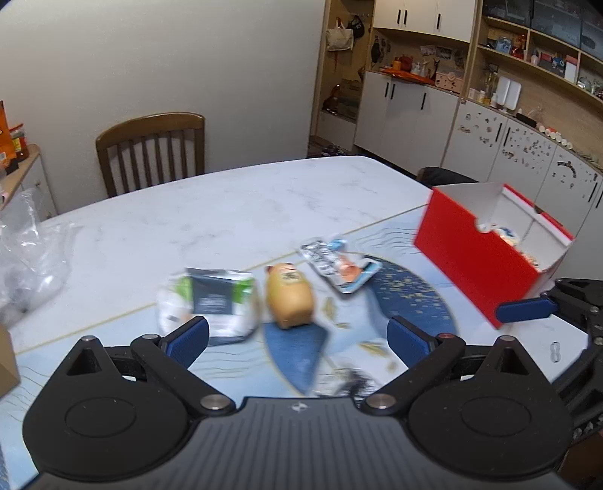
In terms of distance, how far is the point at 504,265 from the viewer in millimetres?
293

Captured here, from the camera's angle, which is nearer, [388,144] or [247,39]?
[247,39]

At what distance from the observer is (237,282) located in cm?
27.4

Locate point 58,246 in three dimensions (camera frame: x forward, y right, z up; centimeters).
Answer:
(34.5, -40.1, 0.8)

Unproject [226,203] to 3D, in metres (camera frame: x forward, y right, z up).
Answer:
(0.486, -0.128, 0.084)

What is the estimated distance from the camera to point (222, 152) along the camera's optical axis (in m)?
1.21

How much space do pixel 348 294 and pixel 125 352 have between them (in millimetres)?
295

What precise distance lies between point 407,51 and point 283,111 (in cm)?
189.8

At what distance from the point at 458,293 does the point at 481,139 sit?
1.88 meters

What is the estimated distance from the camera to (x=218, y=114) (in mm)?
1083

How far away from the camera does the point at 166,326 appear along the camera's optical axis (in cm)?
25.3

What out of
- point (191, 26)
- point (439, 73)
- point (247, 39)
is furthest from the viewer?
point (439, 73)

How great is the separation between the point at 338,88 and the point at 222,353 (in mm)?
3042

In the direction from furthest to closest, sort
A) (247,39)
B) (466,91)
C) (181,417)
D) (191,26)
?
1. (466,91)
2. (247,39)
3. (191,26)
4. (181,417)

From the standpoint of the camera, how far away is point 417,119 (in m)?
2.02

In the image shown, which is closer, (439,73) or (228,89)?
(228,89)

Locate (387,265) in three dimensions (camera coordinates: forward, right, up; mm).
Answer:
(401, 132, -21)

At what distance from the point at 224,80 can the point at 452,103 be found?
1699 mm

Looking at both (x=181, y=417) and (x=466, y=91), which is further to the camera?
(x=466, y=91)

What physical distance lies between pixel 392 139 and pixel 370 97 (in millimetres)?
480

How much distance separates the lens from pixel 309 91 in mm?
1267

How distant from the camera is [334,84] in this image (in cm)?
270.5

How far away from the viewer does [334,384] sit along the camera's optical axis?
25.1 cm
